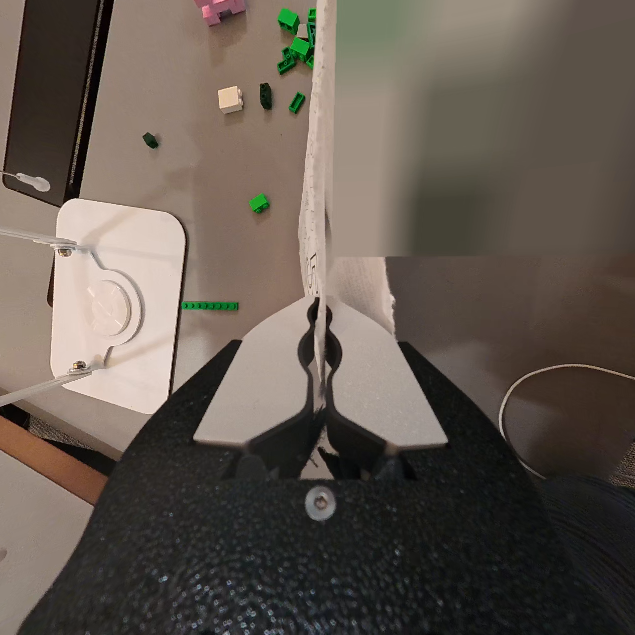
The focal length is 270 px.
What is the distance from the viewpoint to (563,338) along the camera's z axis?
0.22 m

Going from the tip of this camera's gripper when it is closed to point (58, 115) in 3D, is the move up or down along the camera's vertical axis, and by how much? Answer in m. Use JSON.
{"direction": "up", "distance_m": 0.215}

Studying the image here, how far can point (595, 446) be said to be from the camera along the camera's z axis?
0.720 feet

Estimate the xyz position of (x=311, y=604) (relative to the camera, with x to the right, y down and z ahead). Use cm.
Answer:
(-0.1, 4.2, 3.9)

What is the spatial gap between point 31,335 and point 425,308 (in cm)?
47.1

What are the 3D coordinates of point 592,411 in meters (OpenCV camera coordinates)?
(0.224, 0.077, 0.218)

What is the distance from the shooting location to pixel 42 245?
0.32 meters

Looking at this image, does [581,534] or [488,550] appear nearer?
[488,550]

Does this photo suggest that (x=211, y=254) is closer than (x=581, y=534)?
No

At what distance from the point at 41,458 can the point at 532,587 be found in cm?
45.7

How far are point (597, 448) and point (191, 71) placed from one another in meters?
0.50

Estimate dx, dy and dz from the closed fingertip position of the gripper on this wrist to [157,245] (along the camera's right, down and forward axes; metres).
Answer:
(-0.171, -0.067, 0.140)

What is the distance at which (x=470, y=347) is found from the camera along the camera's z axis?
23.3 cm

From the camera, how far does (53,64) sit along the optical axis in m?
0.29

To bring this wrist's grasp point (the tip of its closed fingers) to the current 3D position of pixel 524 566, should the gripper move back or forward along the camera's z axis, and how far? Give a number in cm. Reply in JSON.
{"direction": "back", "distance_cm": 10.2}

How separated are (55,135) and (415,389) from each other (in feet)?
1.48

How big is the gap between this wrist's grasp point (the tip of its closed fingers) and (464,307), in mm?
154

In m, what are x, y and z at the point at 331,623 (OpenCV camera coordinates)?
(0.002, 0.043, 0.037)

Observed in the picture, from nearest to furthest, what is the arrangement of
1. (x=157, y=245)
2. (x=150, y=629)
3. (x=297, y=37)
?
(x=150, y=629), (x=297, y=37), (x=157, y=245)

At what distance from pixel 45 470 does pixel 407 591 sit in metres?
0.43

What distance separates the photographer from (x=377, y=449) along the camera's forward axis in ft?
0.21

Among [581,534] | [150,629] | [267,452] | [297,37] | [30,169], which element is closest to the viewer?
[150,629]

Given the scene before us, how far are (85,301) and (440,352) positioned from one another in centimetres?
38.3

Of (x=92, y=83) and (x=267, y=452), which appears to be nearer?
(x=267, y=452)

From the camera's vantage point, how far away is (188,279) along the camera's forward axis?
0.28 metres

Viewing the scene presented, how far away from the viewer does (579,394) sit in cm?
21.8

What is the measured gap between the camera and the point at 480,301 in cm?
22.8
